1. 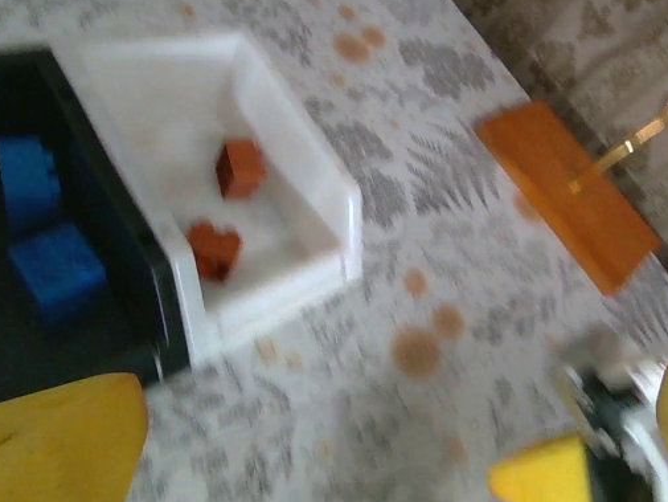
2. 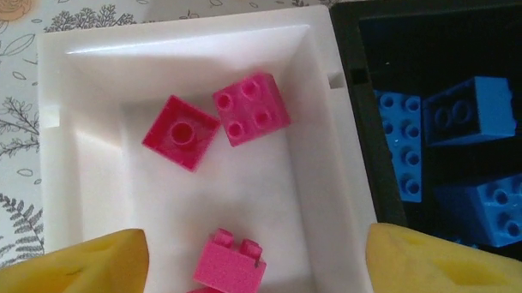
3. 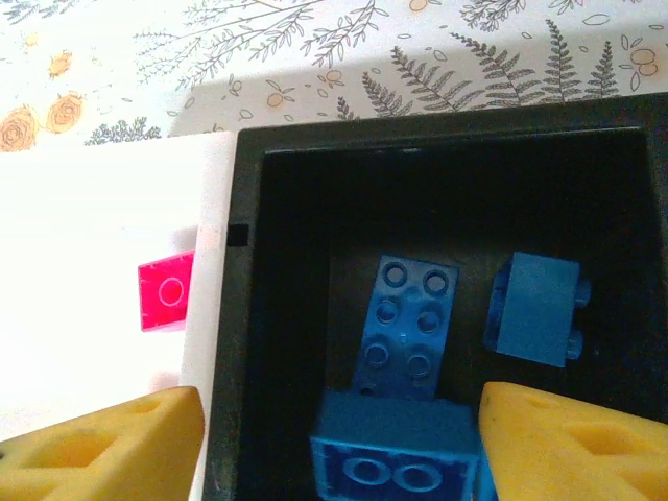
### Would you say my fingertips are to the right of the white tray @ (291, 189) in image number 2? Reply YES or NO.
NO

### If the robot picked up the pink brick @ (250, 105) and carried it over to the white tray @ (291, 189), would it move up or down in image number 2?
down

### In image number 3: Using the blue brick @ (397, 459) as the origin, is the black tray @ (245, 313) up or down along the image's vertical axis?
up

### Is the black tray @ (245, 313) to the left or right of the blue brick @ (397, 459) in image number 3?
left

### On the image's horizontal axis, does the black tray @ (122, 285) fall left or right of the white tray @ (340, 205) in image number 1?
left

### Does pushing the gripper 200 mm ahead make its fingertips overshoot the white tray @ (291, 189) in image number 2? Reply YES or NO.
YES

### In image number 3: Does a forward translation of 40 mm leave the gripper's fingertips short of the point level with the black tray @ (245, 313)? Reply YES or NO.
NO

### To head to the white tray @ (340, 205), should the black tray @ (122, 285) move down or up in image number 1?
up

